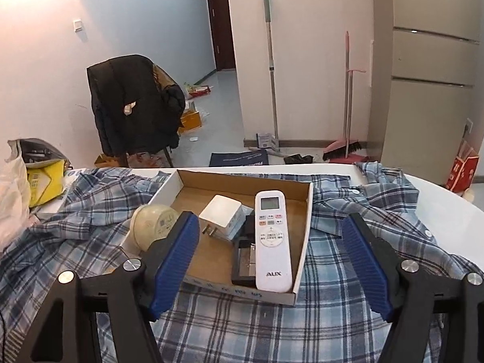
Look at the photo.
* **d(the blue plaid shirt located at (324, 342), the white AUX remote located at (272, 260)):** 115 mm.
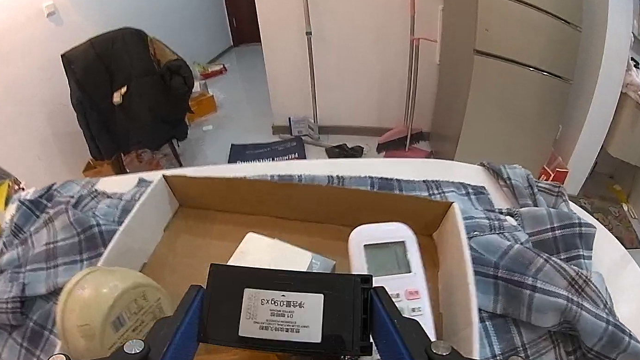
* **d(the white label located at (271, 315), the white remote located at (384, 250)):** 77 mm.
